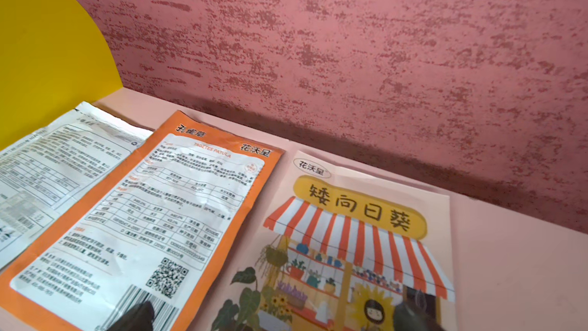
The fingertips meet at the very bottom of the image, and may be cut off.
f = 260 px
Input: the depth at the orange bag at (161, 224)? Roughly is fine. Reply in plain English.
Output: 16 cm or so.
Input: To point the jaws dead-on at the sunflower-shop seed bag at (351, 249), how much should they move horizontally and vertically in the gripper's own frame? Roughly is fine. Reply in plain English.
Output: Move the gripper 5 cm right and 2 cm down.
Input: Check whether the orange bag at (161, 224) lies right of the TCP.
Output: No
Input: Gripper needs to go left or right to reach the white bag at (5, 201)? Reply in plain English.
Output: Confirmed: left.
